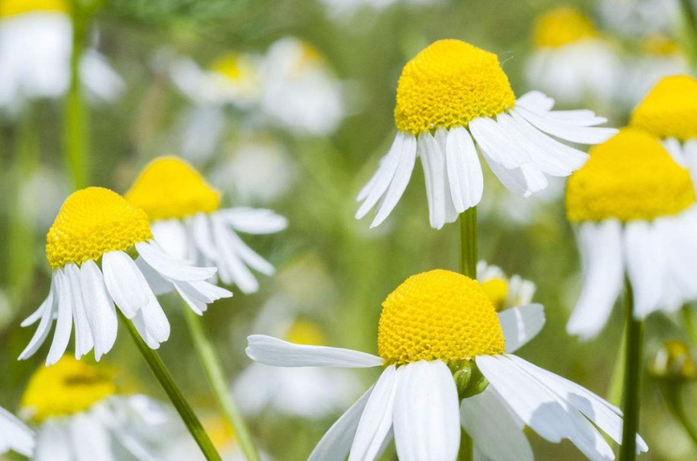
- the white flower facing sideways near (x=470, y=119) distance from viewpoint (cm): 10
